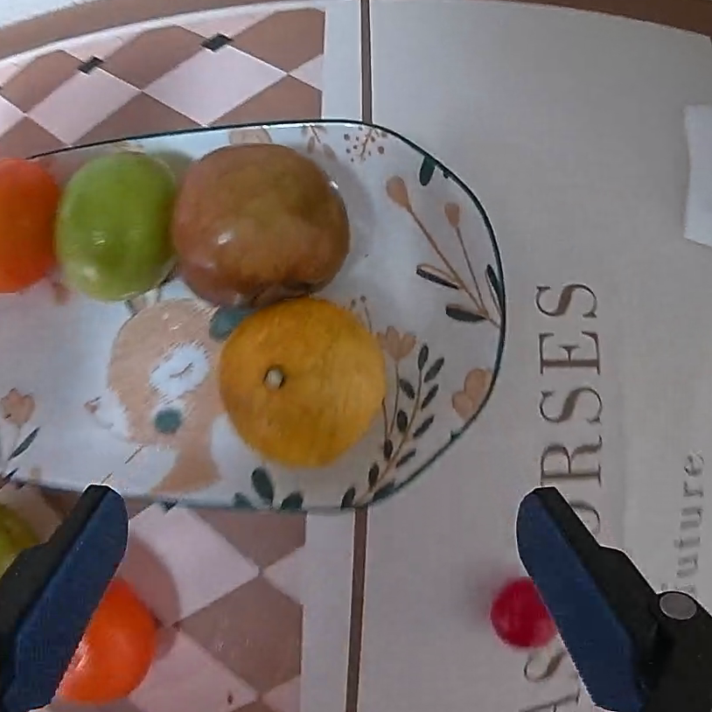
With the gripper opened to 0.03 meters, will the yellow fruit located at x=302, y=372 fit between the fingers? no
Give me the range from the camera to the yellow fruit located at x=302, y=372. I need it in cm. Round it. about 16 centimeters
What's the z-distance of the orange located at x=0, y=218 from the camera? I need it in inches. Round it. about 8 inches
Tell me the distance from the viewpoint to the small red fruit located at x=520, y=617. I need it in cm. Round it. about 17 centimeters
